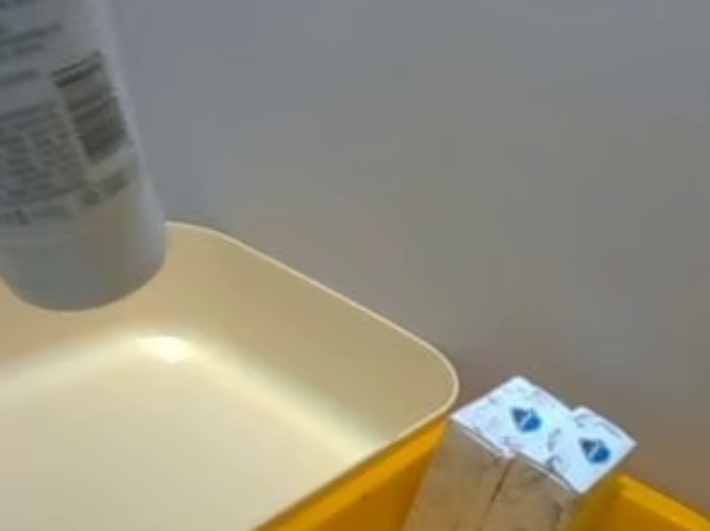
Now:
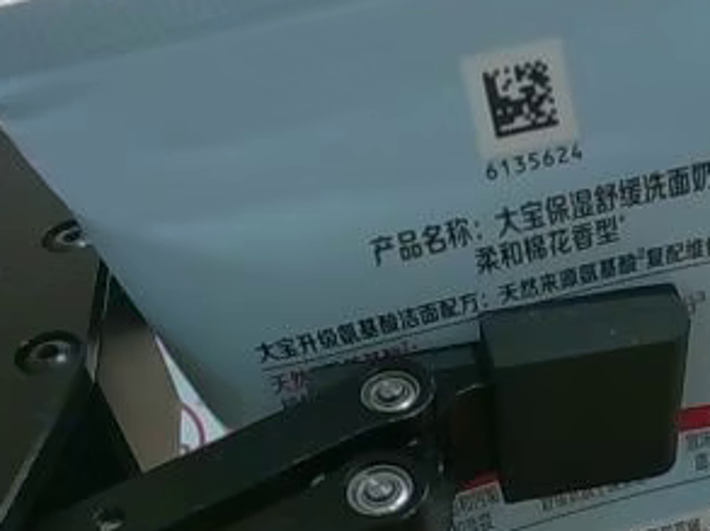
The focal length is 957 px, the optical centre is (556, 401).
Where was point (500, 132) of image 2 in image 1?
out of view
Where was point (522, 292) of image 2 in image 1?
out of view
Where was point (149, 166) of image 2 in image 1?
out of view
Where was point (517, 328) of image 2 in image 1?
out of view
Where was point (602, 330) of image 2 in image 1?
out of view
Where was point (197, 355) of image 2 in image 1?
out of view
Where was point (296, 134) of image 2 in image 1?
out of view
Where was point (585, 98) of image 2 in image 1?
out of view
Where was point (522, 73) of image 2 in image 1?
out of view
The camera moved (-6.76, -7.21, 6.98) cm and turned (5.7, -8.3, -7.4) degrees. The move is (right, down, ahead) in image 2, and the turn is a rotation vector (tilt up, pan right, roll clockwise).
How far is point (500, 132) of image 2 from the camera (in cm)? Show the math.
Same point in image 1: out of view, so can't triangulate
Depth by eye ≈ 7.5 cm
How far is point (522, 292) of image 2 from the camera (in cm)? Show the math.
Same point in image 1: out of view, so can't triangulate
Depth by eye ≈ 8.5 cm
